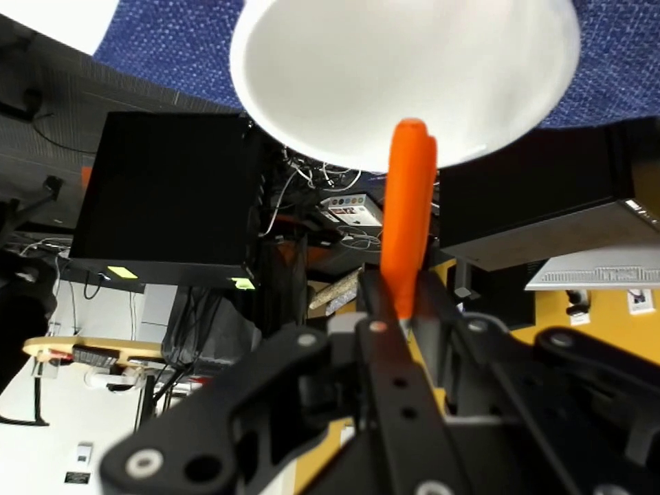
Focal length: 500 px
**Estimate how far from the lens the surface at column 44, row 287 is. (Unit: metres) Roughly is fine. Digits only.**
2.2

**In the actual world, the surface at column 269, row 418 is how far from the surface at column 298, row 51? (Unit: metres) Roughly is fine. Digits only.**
0.1

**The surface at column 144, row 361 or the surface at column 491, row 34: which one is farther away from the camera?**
surface at column 144, row 361

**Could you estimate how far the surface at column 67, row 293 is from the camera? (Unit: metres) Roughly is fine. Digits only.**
3.3

